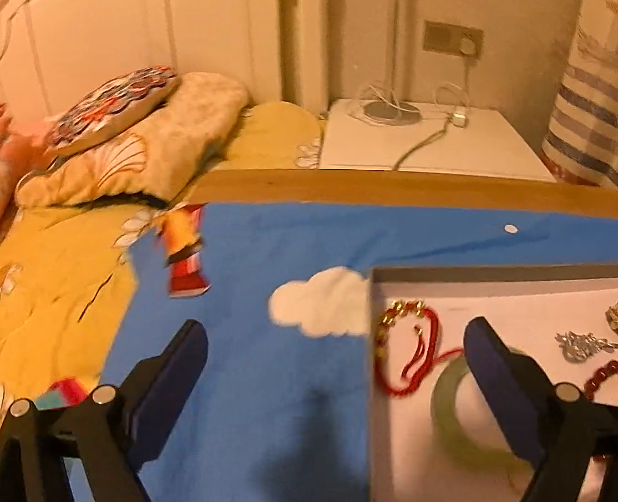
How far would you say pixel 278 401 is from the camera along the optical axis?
0.190 meters

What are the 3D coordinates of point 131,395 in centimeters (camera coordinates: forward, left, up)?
(7.5, 4.7, -3.8)

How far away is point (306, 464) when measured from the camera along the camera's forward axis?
162 millimetres

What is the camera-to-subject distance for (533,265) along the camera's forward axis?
0.211 meters

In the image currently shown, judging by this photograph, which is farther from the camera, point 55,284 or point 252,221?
point 55,284

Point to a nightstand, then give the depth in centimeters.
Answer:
[485,148], 69.1 centimeters

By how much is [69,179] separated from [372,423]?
78.4 cm

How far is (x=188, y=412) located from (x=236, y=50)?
0.917 meters

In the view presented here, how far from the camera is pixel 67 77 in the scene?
87.7 cm

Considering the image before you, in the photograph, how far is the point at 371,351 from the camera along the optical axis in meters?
0.186

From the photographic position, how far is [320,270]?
0.261 metres

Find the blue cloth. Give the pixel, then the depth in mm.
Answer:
(253, 255), 275 mm

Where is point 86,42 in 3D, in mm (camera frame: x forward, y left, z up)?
(792, 753, 660)

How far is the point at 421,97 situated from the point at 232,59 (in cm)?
56.2

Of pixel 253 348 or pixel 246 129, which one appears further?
pixel 246 129

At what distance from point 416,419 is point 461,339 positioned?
2.60 inches

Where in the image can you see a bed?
[31,255]

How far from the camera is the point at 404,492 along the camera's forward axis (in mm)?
144

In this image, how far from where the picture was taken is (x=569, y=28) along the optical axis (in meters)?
0.624

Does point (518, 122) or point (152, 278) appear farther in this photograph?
point (518, 122)
